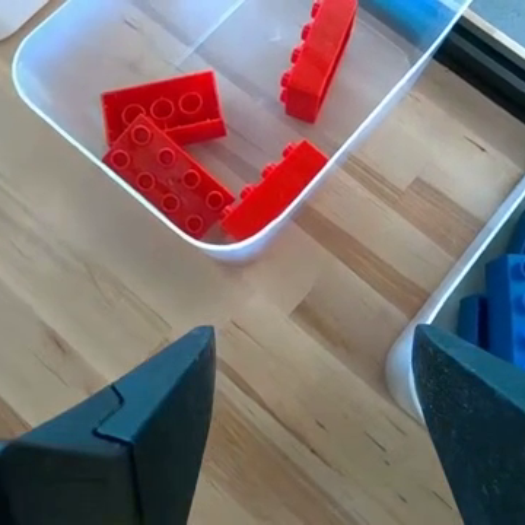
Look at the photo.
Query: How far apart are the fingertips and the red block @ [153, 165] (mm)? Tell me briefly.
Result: 167 mm.
